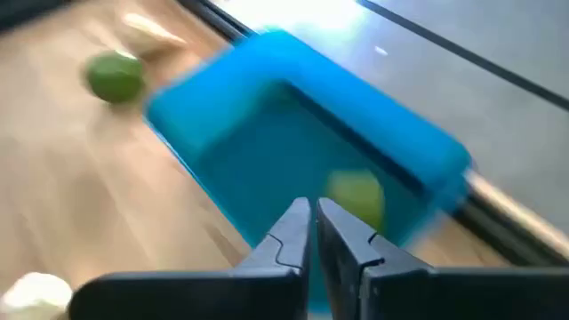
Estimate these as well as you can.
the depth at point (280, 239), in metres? 0.070 m
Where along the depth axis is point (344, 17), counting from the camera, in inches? 53.0 in
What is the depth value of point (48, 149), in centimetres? 27.0 cm
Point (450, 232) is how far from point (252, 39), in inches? 8.1 in
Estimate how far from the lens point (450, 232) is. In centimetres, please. 20.4 cm
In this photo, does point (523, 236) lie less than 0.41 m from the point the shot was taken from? yes
